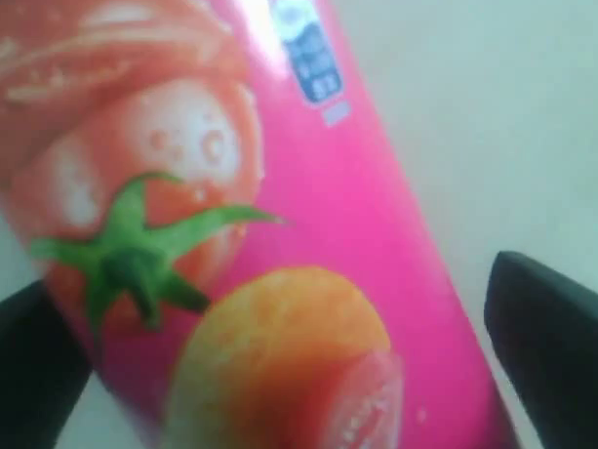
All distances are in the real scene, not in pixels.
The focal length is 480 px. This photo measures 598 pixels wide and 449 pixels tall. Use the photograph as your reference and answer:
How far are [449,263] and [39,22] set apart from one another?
0.113 m

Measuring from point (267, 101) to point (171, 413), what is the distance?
4.9 centimetres

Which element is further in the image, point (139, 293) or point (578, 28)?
point (578, 28)

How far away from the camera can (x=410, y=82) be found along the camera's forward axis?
126 millimetres

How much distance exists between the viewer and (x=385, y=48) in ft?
0.407

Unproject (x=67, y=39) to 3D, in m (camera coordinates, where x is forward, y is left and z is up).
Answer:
(0.063, 0.031, 0.025)

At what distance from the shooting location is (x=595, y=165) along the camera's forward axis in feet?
0.456

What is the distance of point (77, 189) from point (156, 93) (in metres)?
0.017

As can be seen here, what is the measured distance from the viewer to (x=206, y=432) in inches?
2.91

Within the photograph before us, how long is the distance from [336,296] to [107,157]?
0.038 meters

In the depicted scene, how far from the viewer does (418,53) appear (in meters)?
0.125

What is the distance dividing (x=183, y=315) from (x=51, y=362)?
1.09 inches

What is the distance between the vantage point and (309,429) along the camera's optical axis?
0.073 metres

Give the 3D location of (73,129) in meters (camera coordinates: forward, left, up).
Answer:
(0.065, 0.031, 0.013)

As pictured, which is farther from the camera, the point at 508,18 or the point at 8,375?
the point at 508,18

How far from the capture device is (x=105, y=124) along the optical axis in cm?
6.5

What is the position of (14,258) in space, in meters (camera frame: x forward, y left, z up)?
(0.123, 0.072, -0.008)

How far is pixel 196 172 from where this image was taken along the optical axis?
0.067 m

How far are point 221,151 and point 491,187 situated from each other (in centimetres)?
9.3

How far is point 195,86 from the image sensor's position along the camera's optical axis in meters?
0.066
